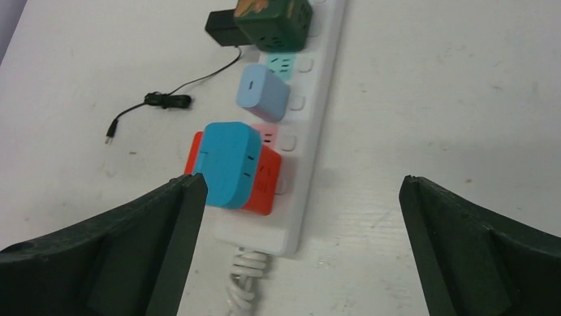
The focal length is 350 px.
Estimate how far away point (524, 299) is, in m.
0.066
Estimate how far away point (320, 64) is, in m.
0.358
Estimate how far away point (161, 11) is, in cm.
52.6
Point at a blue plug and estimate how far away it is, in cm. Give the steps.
Pixel: (262, 90)
Endpoints: (241, 80), (285, 105)
Size in the image = √((285 − 241)² + (105 − 80)²) = 51 px
Real size ≈ 5.0 cm
Distance from the camera = focal length × real size / size in the image = 350 × 5.0 / 51 = 34.3 cm
